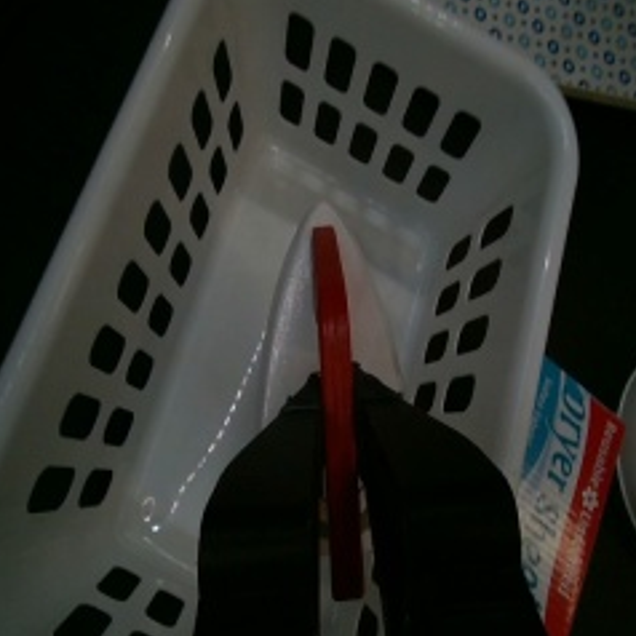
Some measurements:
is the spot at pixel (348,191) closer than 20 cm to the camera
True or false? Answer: False.
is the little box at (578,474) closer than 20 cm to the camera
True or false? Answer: False.
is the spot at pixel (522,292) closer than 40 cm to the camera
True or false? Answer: True.
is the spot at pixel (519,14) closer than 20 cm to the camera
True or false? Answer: False.
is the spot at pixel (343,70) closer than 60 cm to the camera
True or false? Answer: True.
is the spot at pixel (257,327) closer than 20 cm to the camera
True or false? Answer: False.
